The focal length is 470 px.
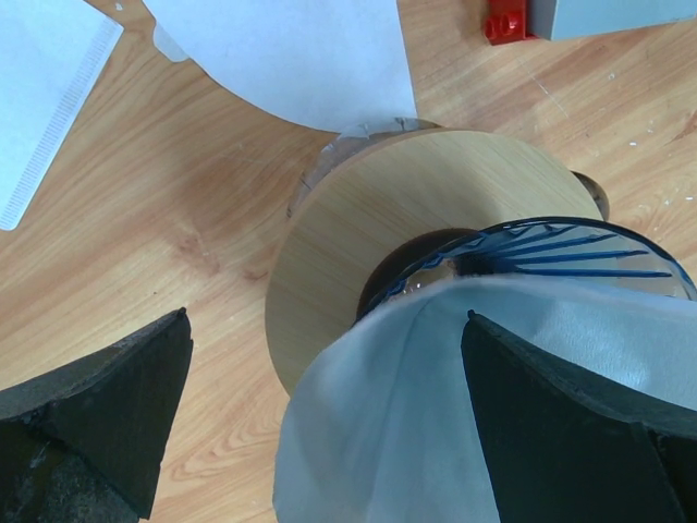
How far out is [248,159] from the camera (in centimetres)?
23.5

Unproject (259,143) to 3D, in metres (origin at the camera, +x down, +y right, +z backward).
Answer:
(-0.059, -0.044, -0.233)

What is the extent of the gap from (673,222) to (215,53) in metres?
0.28

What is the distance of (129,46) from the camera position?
0.685ft

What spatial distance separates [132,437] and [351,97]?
7.20 inches

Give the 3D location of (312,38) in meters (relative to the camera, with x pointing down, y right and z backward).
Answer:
(-0.104, -0.017, -0.220)

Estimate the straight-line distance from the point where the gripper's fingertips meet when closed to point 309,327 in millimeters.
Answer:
7

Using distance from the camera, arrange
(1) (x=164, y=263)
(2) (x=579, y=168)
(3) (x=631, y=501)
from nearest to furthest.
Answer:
(3) (x=631, y=501) → (1) (x=164, y=263) → (2) (x=579, y=168)

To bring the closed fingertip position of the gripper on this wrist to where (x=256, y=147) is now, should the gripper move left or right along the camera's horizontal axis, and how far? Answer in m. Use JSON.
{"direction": "left", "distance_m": 0.039}

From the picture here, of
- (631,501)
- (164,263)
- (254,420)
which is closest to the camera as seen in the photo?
(631,501)

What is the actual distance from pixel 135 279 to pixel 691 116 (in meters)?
0.32

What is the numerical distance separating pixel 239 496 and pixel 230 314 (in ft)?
0.44

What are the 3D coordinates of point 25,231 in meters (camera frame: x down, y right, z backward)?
(-0.015, -0.162, -0.228)

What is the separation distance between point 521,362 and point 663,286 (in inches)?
1.45

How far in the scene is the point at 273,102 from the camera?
8.92 inches

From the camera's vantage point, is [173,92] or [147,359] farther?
[173,92]

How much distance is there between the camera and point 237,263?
0.827ft

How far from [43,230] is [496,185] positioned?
0.21m

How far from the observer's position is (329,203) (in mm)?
140

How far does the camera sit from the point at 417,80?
0.24 metres

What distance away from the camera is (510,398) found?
0.11m

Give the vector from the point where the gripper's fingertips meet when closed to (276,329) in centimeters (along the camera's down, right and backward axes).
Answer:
(0.3, -1.6, -0.2)

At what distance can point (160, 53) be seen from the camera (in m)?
0.21

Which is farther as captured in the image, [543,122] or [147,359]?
[543,122]

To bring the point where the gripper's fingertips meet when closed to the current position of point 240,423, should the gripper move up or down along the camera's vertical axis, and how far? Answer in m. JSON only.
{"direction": "down", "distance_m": 0.081}

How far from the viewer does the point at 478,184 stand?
14.5cm

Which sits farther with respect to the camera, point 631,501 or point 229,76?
point 229,76
